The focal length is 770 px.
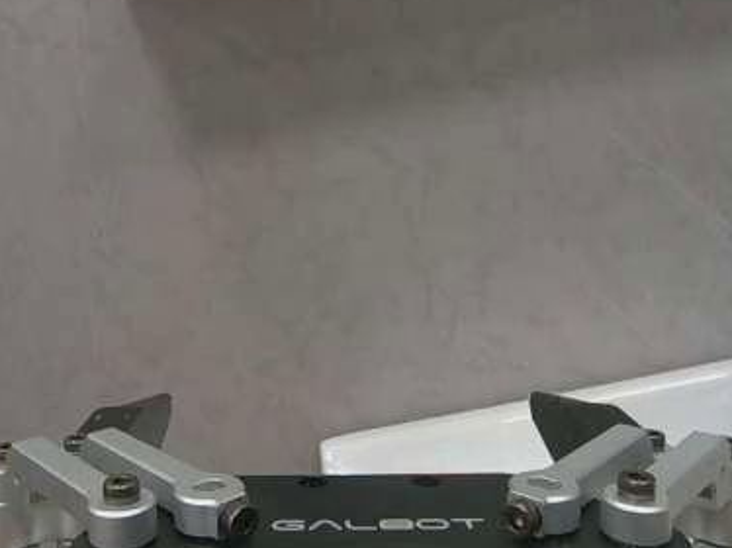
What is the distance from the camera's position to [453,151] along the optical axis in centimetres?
57.0

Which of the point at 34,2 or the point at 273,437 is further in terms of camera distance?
the point at 273,437

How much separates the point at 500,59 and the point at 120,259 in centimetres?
31.6

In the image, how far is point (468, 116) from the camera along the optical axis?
0.566 metres

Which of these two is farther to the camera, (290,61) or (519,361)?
(519,361)

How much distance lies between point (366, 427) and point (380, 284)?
0.114 m

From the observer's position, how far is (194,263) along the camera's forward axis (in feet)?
1.871

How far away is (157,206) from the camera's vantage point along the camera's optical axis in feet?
1.833

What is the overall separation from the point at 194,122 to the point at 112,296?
0.145m

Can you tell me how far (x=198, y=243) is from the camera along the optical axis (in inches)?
22.34

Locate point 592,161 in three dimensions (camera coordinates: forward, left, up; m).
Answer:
(0.582, -0.168, 0.085)

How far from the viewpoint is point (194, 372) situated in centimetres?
58.8

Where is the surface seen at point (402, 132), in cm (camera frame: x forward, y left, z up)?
(56.4, -2.6, 10.5)

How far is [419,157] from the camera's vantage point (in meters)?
0.569

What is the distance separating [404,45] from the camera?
0.551 metres

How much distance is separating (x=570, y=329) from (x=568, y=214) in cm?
9.0

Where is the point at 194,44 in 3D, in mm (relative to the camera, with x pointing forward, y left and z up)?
(536, 122, 165)

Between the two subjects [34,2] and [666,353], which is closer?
[34,2]

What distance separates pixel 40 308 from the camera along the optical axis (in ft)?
1.859

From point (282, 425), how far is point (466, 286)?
0.584 ft

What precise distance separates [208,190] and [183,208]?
23 millimetres
